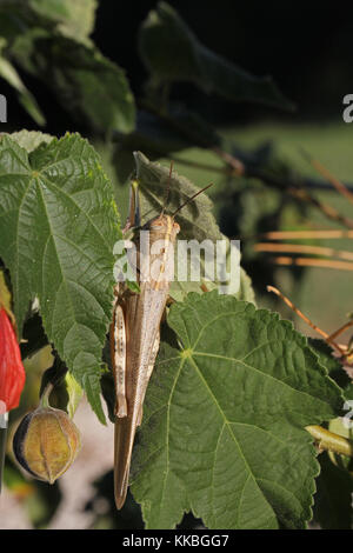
<question>Distance between the yellow seed pod at column 46, row 442 and the green leaf at column 231, row 419 please
a. 122 millimetres
b. 40 millimetres
c. 70 millimetres</question>
<answer>b</answer>
<question>What would you say the width of the yellow seed pod at column 46, row 442 is (mm)?</question>
<answer>14 millimetres</answer>
<question>How wide is the grasshopper at column 139, row 337 from the gripper's point of view (mm)?</question>
<answer>10 millimetres</answer>
